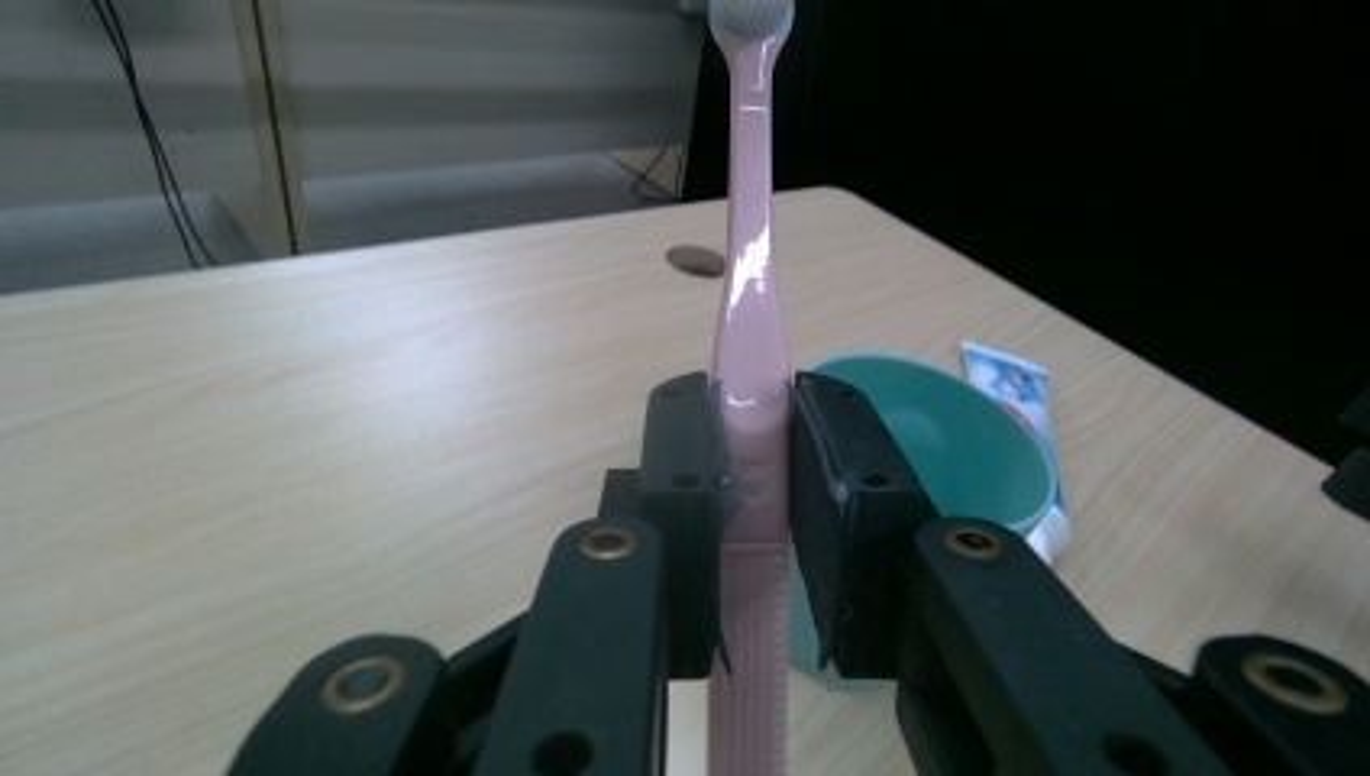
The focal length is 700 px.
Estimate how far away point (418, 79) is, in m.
1.320
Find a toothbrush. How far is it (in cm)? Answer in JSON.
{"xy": [744, 586], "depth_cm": 9.9}
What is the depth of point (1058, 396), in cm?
46.3
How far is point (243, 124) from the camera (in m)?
1.182
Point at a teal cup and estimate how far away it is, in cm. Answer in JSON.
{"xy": [974, 451], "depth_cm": 25.7}
